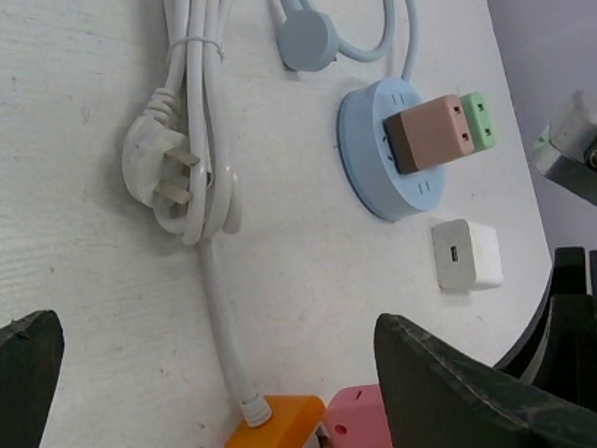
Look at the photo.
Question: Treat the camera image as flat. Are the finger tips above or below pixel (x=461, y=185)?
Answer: below

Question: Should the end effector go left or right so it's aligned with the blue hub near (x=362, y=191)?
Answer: right

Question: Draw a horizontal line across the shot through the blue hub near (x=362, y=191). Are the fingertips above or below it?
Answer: below

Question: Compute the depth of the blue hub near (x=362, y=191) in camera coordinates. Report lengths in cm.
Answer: 39.8

